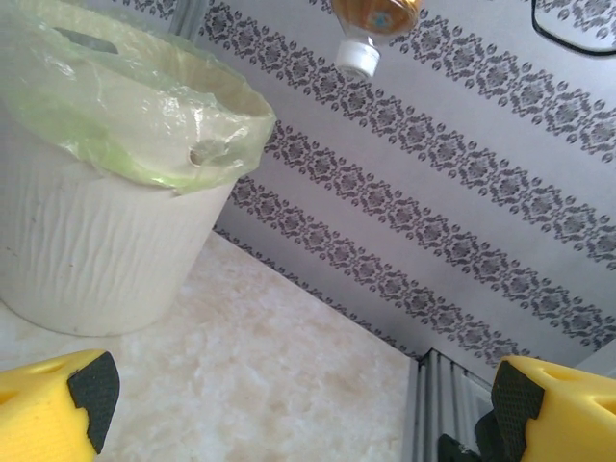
Q: How far past the fingertips, in the pointing direction, is the bottle near [371, 23]? A rough figure will do.
A: 235 mm
Q: For the fingers to point straight at the bin near [131, 134], how much horizontal and vertical travel is needed? A rough figure will do.
A: left 134 mm, up 14 mm
Q: To point the jaws dead-on at the bottle near [371, 23], how much should they move horizontally and vertically in the tool frame? A rough figure will do.
A: right 47 mm, up 89 mm
